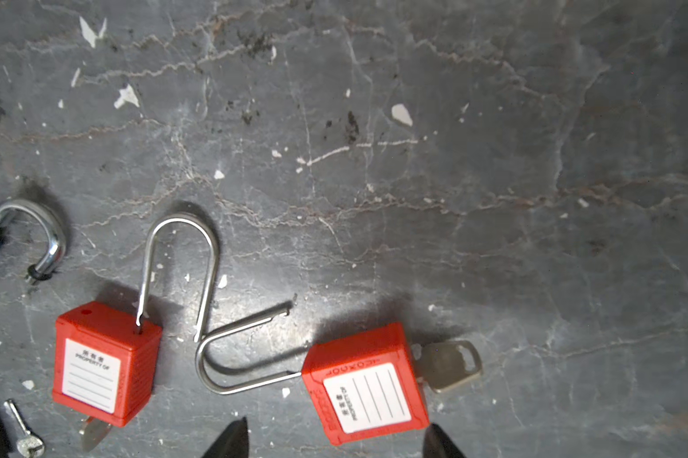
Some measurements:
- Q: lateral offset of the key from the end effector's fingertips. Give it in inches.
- For the fingers to line up with the key, the hand should shift 2.2 in to the right.
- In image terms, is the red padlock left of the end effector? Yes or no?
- No
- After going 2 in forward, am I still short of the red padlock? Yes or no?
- No
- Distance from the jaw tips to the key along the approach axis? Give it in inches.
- Moving straight along its axis, the tool tip reaches the level of the key after 1.7 in.
